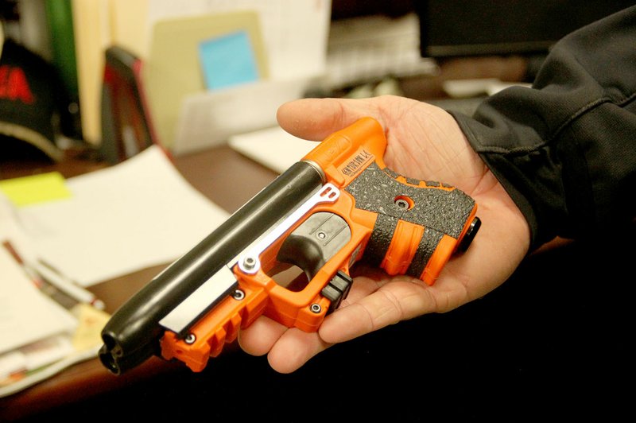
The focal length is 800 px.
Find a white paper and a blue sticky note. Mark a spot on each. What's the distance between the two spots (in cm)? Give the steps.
White paper: pixel (121, 219), depth ≈ 87.8 cm
Blue sticky note: pixel (227, 60), depth ≈ 106.2 cm
Gap across the image ≈ 22.9 cm
Depth gap = 106.2 - 87.8 = 18.4 cm
Straight-line distance = sqrt(gap across the image^2 + depth gap^2) = sqrt(22.9^2 + 18.4^2) = 29.4 cm
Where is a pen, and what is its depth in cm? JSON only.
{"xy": [67, 285], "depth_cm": 75.1}
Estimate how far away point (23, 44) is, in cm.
100.9
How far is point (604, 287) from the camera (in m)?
1.22
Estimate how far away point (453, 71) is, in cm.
132.0
